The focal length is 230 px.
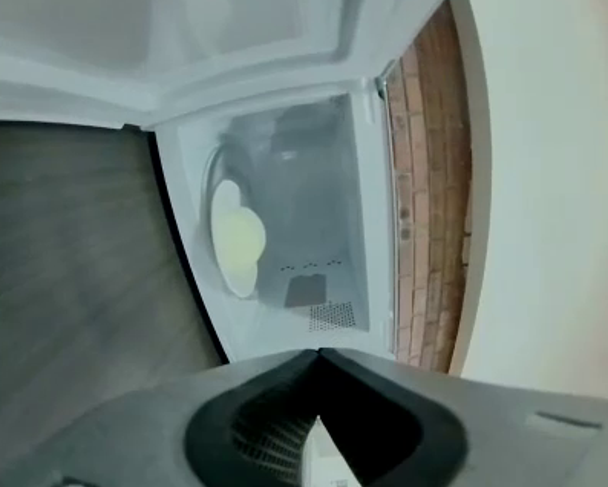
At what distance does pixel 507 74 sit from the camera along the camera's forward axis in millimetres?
425

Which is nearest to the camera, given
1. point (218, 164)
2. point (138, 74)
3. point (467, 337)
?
point (138, 74)

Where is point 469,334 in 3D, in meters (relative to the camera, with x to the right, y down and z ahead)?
(0.640, 0.361, 0.743)

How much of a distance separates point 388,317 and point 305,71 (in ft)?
0.92

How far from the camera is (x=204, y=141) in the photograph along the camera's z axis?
0.26m

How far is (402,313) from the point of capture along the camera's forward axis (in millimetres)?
849

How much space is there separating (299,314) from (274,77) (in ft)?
1.01

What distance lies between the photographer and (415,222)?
720 mm

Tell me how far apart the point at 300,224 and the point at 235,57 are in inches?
15.05

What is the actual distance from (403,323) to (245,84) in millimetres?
955

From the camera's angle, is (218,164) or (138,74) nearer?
(138,74)

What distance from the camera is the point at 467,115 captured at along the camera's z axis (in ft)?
1.91

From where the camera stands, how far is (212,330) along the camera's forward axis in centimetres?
30.4

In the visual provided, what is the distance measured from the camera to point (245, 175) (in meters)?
0.43

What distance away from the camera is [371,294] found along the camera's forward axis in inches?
10.43

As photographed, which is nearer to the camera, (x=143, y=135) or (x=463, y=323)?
(x=143, y=135)

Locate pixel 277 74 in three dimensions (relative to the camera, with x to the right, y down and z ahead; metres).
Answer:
(-0.022, -0.132, 0.157)

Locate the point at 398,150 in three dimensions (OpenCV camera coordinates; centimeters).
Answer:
(28.9, -28.7, 64.6)

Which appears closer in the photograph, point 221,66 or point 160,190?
point 221,66

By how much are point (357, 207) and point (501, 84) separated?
2.202 ft

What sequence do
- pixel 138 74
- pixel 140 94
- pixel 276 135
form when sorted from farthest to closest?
1. pixel 276 135
2. pixel 140 94
3. pixel 138 74

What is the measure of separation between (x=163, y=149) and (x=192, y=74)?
0.373ft

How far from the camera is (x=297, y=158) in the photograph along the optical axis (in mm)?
454
